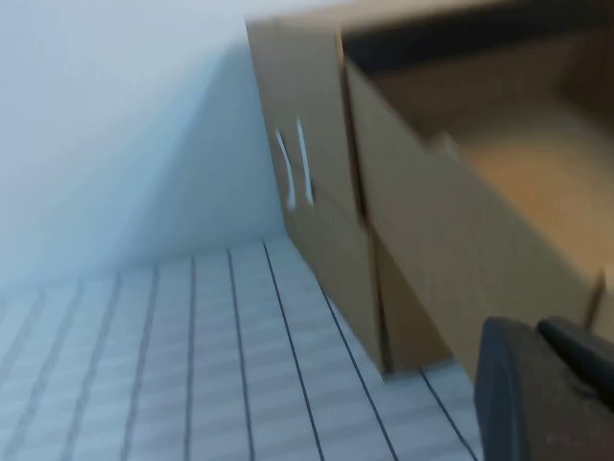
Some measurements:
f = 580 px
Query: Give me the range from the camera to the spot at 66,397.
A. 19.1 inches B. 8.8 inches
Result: A.
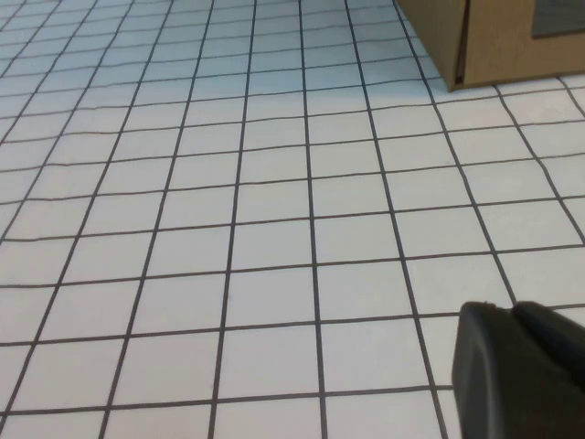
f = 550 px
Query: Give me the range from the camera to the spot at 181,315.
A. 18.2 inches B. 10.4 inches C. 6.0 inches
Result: B.
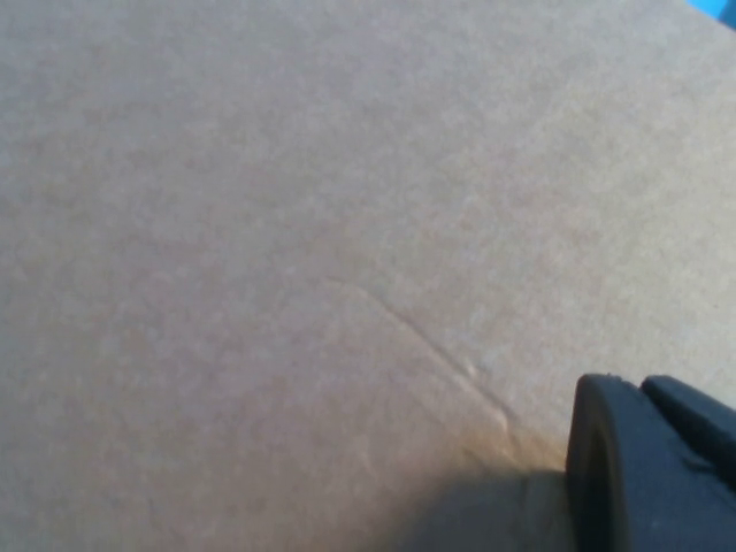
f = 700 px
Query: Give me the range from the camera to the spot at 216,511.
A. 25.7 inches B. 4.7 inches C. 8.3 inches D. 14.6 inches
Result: B.
